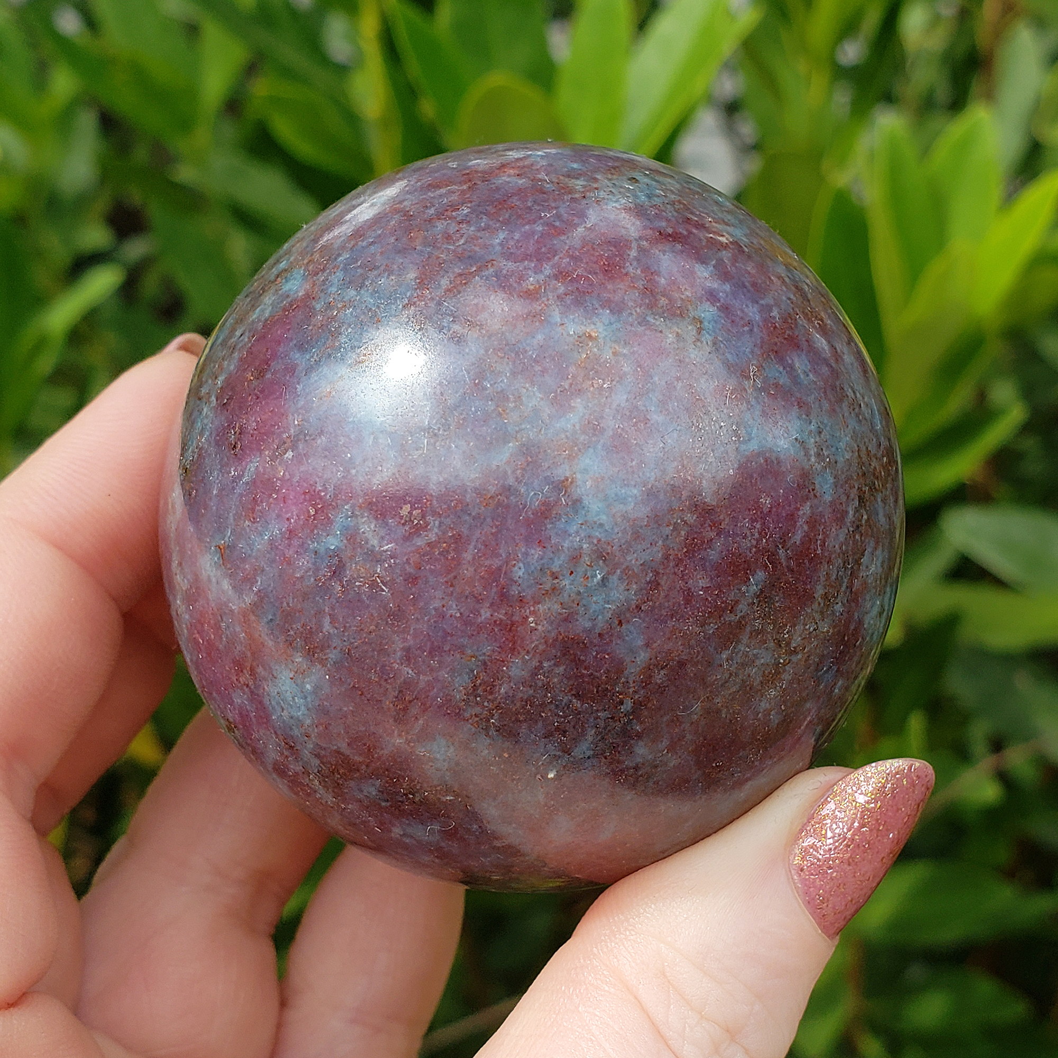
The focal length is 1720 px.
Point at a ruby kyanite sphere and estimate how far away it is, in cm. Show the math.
Pixel: (532, 514)
Endpoints: (326, 826), (733, 207)
Size in the image = √((733 - 326)² + (826 - 207)²) = 741 px
Real size ≈ 6.4 cm
Distance = focal length · real size / size in the image = 1720 · 6.4 / 741 = 14.9 cm
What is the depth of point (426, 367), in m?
0.15
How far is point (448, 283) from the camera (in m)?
0.15
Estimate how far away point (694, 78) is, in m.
0.20
